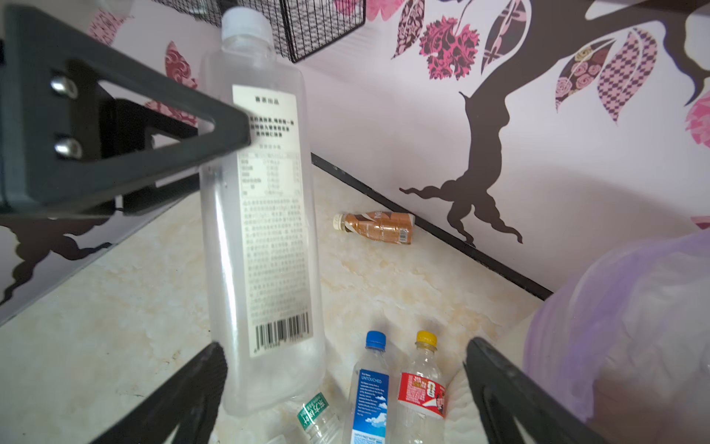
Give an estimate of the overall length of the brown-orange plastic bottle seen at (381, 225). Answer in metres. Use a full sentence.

The length of the brown-orange plastic bottle seen at (381, 225) is about 0.16 m.

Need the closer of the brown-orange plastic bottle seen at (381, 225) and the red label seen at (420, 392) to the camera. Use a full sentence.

Of the brown-orange plastic bottle seen at (381, 225) and the red label seen at (420, 392), the one in front from the camera's view is the red label.

